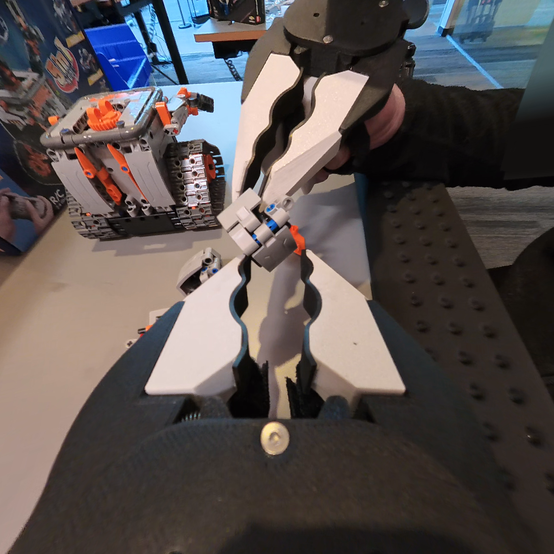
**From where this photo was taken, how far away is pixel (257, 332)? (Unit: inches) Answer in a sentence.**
That's 8 in.

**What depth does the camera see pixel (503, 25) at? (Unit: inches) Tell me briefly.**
Approximately 109 in.

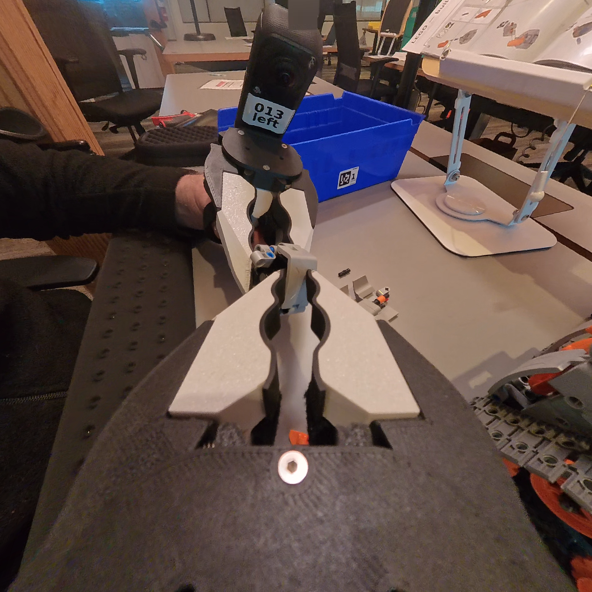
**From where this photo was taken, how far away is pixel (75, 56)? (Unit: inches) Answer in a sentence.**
That's 66 in.

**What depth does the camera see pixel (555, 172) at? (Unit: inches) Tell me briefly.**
Approximately 73 in.

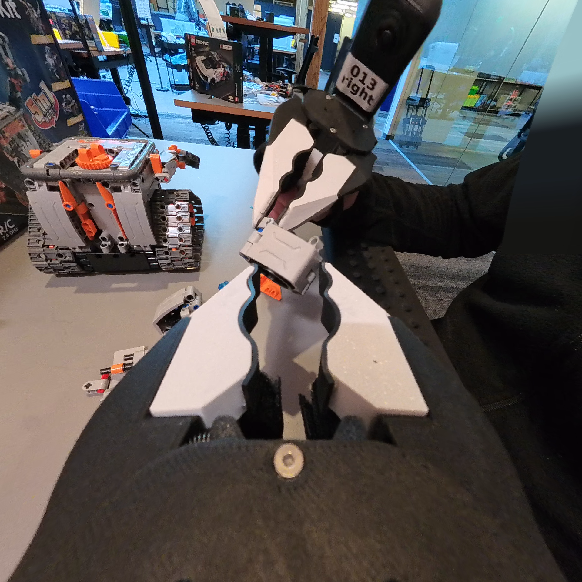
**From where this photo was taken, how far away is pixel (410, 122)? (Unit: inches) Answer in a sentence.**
That's 145 in.

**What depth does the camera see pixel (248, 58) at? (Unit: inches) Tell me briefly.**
Approximately 132 in.

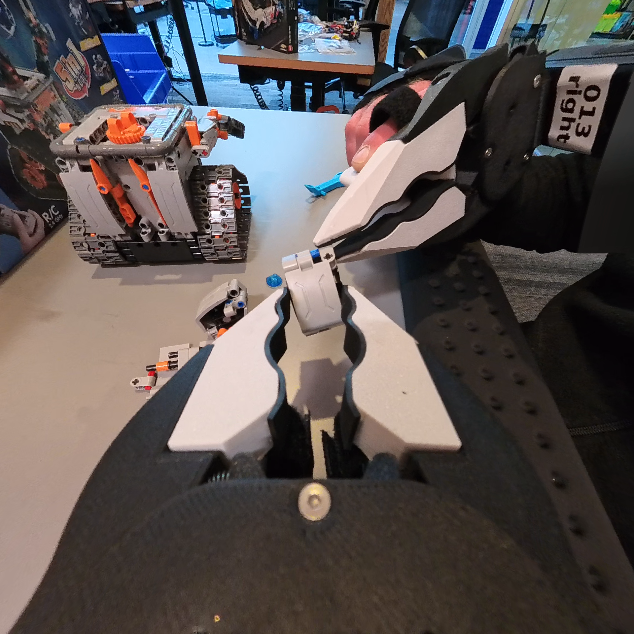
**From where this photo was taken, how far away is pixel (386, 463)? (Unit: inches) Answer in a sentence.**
That's 2 in.

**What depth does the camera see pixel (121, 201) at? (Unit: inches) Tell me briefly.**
Approximately 9 in.

